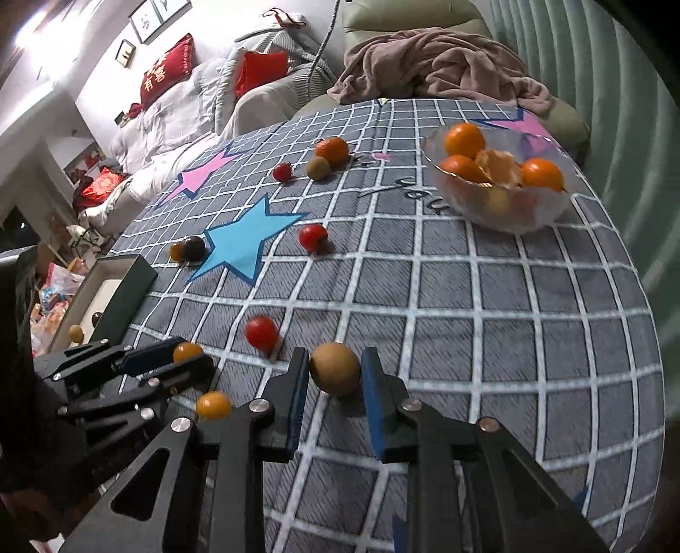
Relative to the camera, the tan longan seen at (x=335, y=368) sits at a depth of 11.7 centimetres.
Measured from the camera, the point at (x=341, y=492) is 9.9 centimetres away.
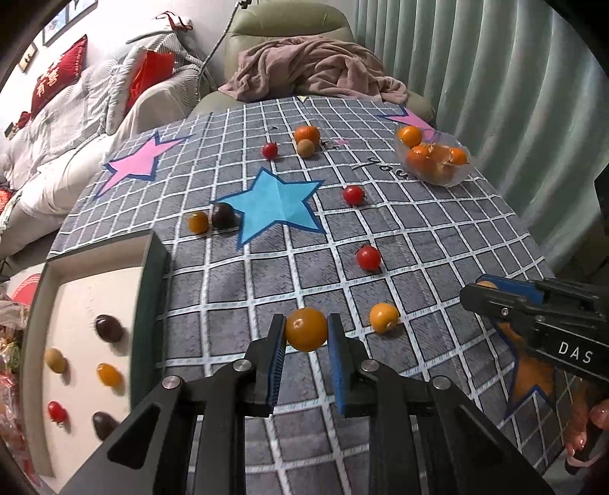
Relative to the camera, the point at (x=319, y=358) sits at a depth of 15.7 centimetres.
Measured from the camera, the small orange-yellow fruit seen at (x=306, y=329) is 11.0 centimetres away.
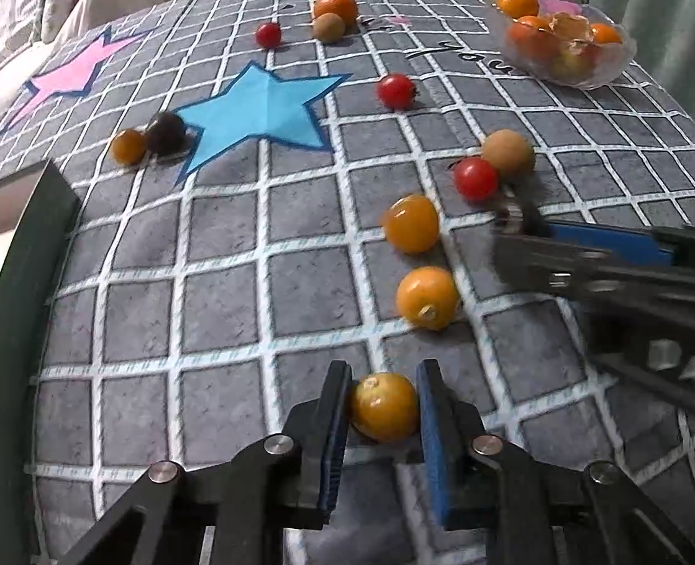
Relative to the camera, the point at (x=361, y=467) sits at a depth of 11.4 centimetres.
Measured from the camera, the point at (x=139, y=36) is 33.9 centimetres away.
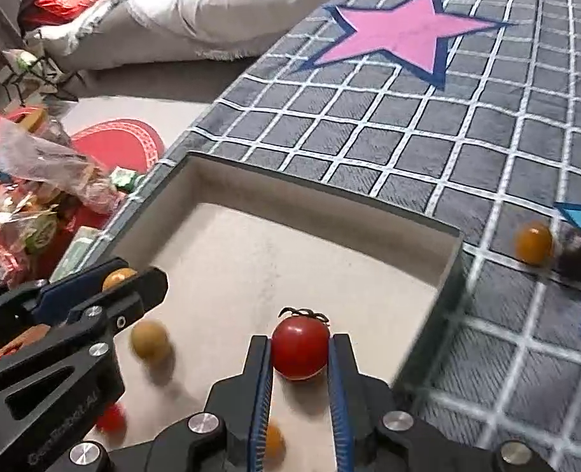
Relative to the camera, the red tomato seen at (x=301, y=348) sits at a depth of 11.2 centimetres.
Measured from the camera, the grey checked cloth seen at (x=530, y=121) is 24.2 centimetres away.
